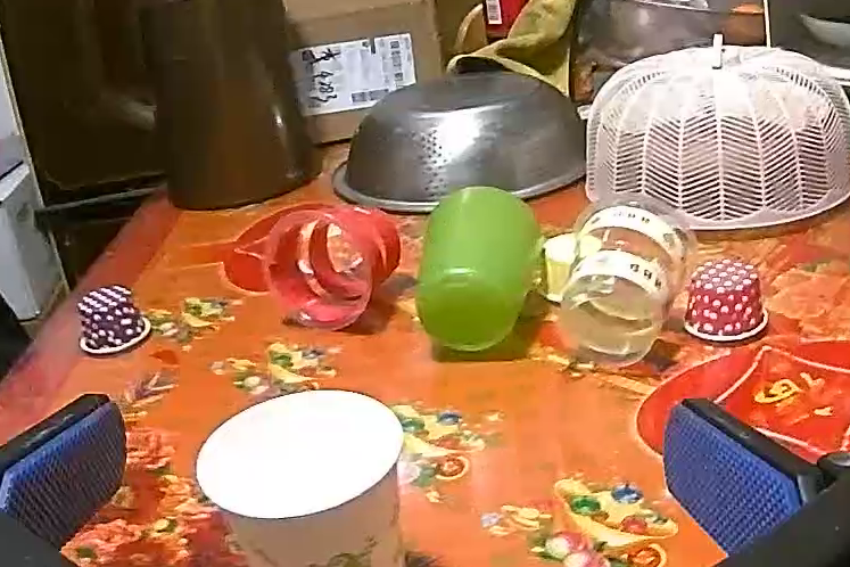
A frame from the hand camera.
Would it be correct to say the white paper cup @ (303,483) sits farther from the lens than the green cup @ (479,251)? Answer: no
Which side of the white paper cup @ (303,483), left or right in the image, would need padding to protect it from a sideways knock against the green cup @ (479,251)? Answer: right
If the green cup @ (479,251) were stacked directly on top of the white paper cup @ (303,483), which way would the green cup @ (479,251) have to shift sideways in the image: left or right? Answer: left
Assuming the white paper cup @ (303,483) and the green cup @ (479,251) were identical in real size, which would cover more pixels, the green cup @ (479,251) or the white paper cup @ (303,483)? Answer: the white paper cup
